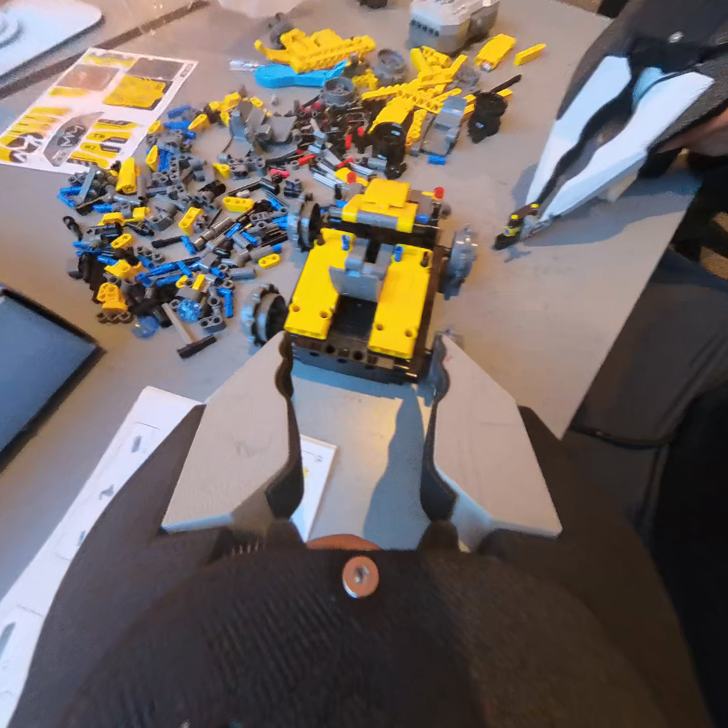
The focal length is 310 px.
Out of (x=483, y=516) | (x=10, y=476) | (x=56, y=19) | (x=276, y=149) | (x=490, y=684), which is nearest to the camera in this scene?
(x=490, y=684)

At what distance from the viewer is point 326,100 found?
0.29m

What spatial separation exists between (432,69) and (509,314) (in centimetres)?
29.7

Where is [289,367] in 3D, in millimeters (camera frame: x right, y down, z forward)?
(-29, 1, 119)

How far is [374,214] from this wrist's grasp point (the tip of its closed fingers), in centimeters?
7.2

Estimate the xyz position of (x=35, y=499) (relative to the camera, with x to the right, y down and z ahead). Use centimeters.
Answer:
(-18.0, 7.4, 16.7)

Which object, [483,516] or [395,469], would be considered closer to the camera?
[483,516]

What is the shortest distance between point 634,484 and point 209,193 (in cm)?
41.7

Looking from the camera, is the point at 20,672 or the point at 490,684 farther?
the point at 20,672

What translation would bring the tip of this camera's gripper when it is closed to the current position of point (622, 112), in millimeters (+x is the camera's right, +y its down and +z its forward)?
(183, -163, 64)

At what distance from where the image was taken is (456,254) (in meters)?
0.20

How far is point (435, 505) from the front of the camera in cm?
7.4

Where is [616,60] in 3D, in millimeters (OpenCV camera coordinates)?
(163, -196, 197)

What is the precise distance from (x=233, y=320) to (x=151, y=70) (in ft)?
1.09

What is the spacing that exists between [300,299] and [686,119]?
0.24 metres

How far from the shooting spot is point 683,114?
176 millimetres

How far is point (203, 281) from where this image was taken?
216 mm

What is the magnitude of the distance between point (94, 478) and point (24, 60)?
0.47 metres

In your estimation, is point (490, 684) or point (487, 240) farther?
point (487, 240)

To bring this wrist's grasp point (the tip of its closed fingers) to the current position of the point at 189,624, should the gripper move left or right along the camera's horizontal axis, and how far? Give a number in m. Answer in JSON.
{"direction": "left", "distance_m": 0.025}

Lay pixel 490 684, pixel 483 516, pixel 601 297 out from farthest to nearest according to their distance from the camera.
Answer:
pixel 601 297
pixel 483 516
pixel 490 684

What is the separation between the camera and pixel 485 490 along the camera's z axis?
0.220 feet

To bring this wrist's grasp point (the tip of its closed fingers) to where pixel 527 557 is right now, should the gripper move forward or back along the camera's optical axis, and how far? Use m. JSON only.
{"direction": "back", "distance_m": 0.096}

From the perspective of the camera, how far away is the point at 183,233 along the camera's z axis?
0.24 meters

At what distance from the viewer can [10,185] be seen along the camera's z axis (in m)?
0.26

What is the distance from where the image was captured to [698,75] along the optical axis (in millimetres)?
174

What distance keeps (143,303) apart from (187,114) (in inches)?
8.24
